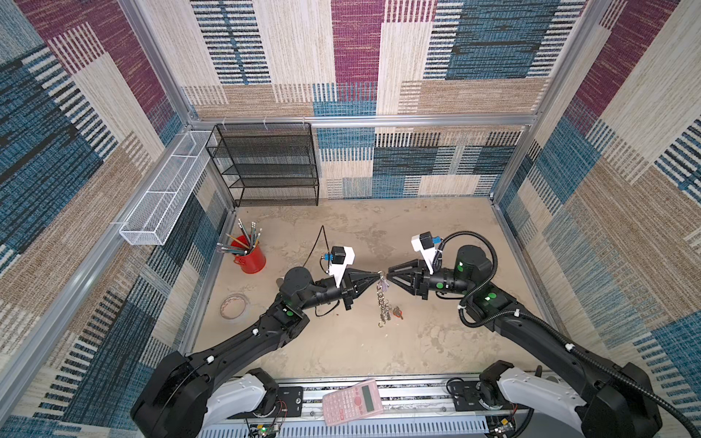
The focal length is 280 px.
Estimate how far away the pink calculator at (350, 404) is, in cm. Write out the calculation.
Edge pixels: (323, 412), (378, 395)
True size ≈ 15.0 cm
Size in pixels = √((378 − 323)² + (412 − 395)²) = 58 px
Distance from the camera = focal length × true size ÷ size in pixels = 280 × 15.0 ÷ 58 = 72.4 cm
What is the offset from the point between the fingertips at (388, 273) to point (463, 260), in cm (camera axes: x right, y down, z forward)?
14.4, -4.8, -11.6
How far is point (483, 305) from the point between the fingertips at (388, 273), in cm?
22.5
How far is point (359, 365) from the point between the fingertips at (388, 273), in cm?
31.8
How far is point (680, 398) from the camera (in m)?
0.58
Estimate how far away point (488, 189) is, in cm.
124.2
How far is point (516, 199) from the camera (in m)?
1.12
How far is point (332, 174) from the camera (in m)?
1.16
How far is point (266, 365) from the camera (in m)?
0.82
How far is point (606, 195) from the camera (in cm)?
72.0
